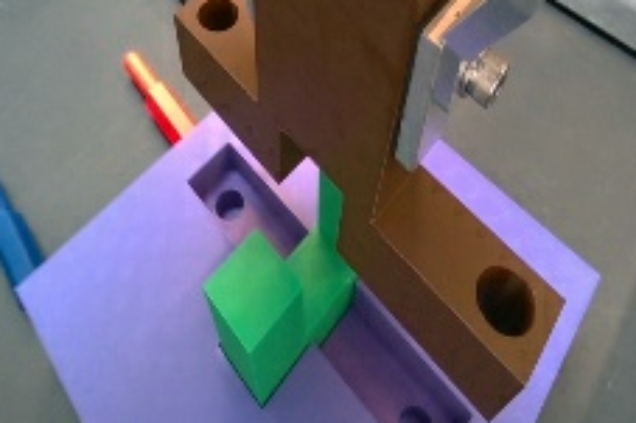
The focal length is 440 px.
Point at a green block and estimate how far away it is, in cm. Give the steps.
Location: (256, 301)
Opposite edges: (225, 262), (292, 362)
Size in the image = sqrt((292 - 225)^2 + (362 - 262)^2) = 120 px
Physical size: about 5.3 cm
Depth = focal length * physical size / size in the image = 440 * 5.3 / 120 = 19.4 cm
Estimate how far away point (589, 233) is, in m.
0.315
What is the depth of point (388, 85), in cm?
12.2
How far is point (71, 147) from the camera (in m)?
0.353
